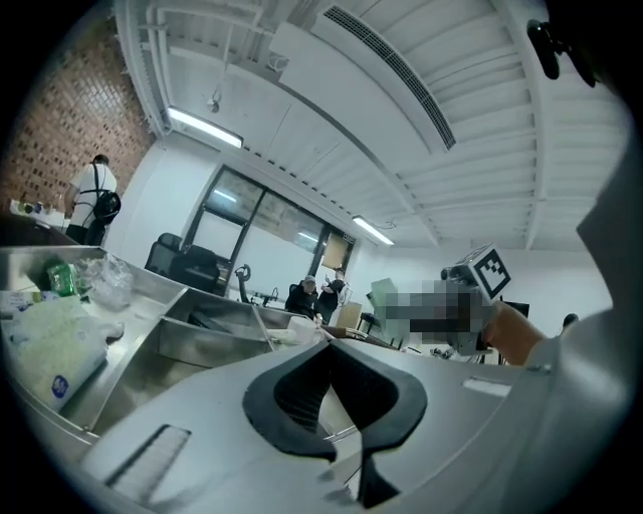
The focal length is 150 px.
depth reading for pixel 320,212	3.13 meters
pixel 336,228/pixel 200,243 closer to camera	pixel 200,243
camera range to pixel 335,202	3.01 meters
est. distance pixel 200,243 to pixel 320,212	2.38 meters
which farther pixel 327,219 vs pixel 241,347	pixel 327,219
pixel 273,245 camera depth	2.82 meters
